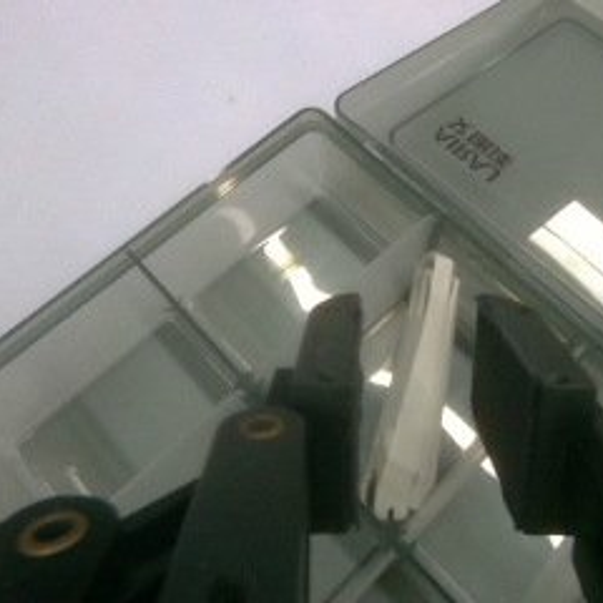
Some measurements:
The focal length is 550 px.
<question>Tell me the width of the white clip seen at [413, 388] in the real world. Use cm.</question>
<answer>Approximately 1.5 cm.</answer>
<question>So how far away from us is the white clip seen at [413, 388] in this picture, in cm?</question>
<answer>14.1 cm from the camera.</answer>
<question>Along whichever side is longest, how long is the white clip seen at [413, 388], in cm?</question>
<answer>About 6.9 cm.</answer>
